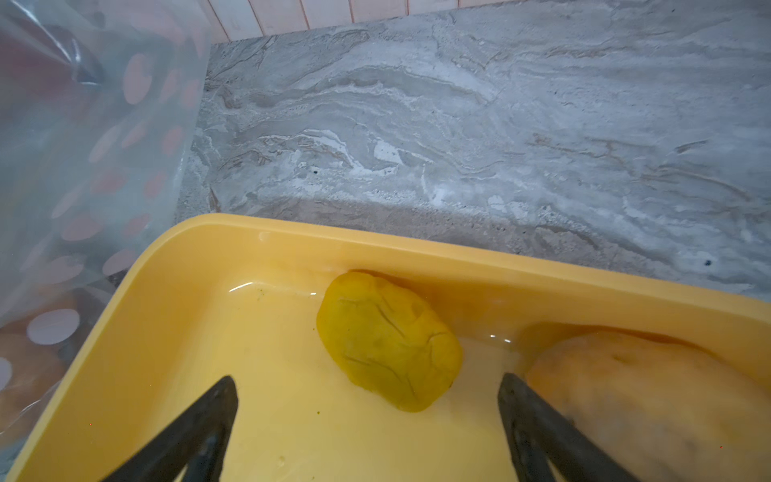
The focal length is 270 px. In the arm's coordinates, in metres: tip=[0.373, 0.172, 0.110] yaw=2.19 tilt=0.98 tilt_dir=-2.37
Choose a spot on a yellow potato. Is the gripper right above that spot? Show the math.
Yellow potato: pixel (386, 338)
Spot straight below the gripper: (392, 392)
Offset right in the picture ≈ -0.001 m
Offset up in the picture ≈ 0.024 m
Picture right, in the arm's axes = (cos(yaw), sin(yaw)) = (cos(2.19), sin(2.19)) = (-0.580, 0.814)
Picture up, in the arm's axes = (-sin(yaw), cos(yaw)) = (-0.814, -0.580)
Move = offset right * picture right + offset up * picture up = -0.001 * (-0.580, 0.814) + 0.024 * (-0.814, -0.580) = (-0.019, -0.015) m
Target = tip + move = (0.373, 0.172) + (-0.019, -0.015) = (0.354, 0.157) m
Length of the move = sqrt((-0.019)^2 + (-0.015)^2) = 0.024 m
Lined up (within 0.02 m)? 0.024 >= 0.02, so no
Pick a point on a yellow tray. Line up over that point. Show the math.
Yellow tray: pixel (210, 312)
Spot straight below the gripper: (392, 392)
Offset right in the picture ≈ -0.155 m
Offset up in the picture ≈ 0.053 m
Picture right, in the arm's axes = (cos(yaw), sin(yaw)) = (cos(2.19), sin(2.19)) = (-0.580, 0.814)
Picture up, in the arm's axes = (-sin(yaw), cos(yaw)) = (-0.814, -0.580)
Move = offset right * picture right + offset up * picture up = -0.155 * (-0.580, 0.814) + 0.053 * (-0.814, -0.580) = (0.047, -0.157) m
Target = tip + move = (0.373, 0.172) + (0.047, -0.157) = (0.420, 0.015) m
Length of the move = sqrt(0.047^2 + (-0.157)^2) = 0.164 m
Already lined up (within 0.02 m)? 0.164 >= 0.02, so no
